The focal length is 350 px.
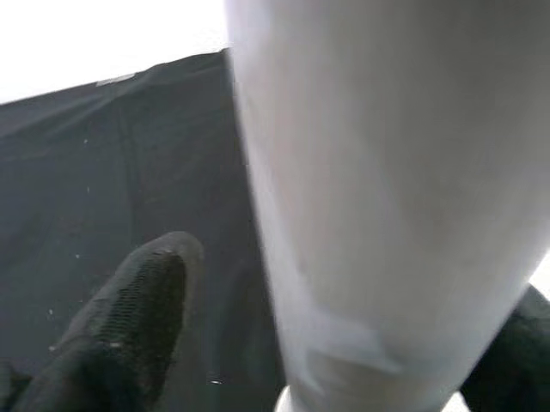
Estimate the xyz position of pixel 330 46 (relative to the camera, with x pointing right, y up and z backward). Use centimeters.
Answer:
(0.8, 2.3, -5.2)

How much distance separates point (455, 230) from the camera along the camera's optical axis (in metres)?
0.049

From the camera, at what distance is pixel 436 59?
1.84 inches

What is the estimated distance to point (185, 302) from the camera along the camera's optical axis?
0.077m

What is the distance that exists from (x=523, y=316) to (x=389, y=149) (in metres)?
0.031

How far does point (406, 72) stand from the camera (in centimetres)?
4.8

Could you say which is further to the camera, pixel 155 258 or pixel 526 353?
pixel 155 258

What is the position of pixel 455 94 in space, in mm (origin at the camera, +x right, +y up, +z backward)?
(24, 15, -47)

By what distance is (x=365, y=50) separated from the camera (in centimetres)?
4.9

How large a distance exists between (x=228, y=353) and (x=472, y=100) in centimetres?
22.1

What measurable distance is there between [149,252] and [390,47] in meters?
0.067

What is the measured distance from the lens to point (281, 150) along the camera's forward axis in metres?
0.059

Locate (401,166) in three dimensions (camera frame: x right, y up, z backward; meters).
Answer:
(0.017, 0.005, -0.048)

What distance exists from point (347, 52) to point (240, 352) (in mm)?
216

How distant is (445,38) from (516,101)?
13mm

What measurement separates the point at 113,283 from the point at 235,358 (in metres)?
0.173

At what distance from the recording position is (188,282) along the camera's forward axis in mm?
86

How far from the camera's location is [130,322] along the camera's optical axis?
0.063 m

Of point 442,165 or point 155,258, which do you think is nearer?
point 442,165

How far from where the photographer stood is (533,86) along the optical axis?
4.6 cm
